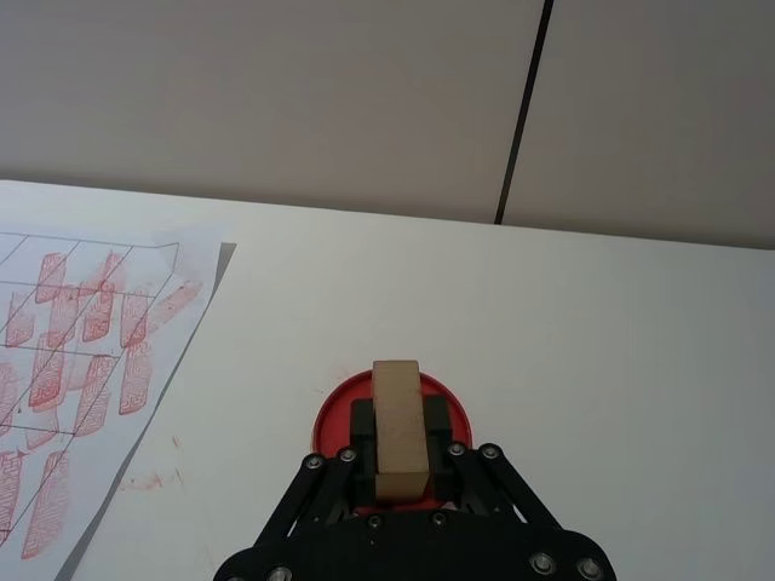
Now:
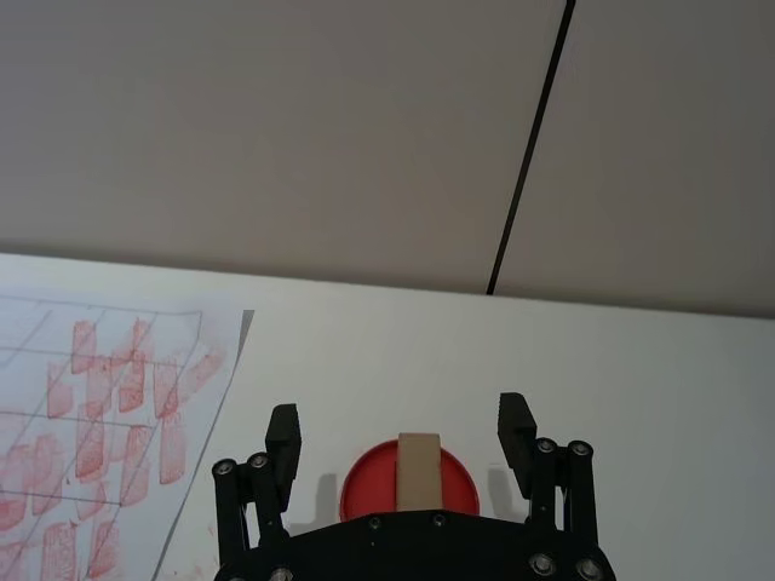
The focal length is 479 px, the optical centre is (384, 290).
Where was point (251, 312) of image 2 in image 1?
[232, 246]
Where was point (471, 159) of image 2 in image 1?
[469, 56]
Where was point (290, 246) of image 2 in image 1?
[276, 175]
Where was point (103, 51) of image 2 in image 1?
out of view
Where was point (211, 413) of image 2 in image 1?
[180, 344]
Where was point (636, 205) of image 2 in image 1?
[663, 109]
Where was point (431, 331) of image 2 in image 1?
[428, 262]
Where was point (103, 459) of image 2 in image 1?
[60, 388]
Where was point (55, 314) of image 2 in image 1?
[25, 246]
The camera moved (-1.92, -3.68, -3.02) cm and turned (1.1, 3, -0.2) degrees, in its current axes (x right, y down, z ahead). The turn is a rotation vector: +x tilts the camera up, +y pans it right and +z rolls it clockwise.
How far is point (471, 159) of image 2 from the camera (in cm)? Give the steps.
Same point in image 1: (469, 56)
Lens distortion: small
With the camera's turn undone = (469, 56) rotated by (-1.1, -3, 0.2) degrees = (443, 69)
Parallax in y = 69 − 159 = -90 px
Pixels from centre = 69 − 290 = -221 px
Depth = (focal length × move down − pixels from centre × move ahead) / parallax = (479 × (-3.68) − (-221) × (-3.02)) / (-90) = (-1762.72 − 667.42) / (-90) = -2430.14 / (-90) = 27.0 cm
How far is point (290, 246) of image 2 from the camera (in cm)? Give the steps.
Same point in image 1: (276, 175)
Lens distortion: small
With the camera's turn undone = (276, 175) rotated by (-1.1, -3, 0.2) degrees = (250, 183)
Parallax in y = 183 − 246 = -63 px
Pixels from centre = 183 − 290 = -107 px
Depth = (focal length × move down − pixels from centre × move ahead) / parallax = (479 × (-3.68) − (-107) × (-3.02)) / (-63) = (-1762.72 − 323.14) / (-63) = -2085.86 / (-63) = 33.1 cm
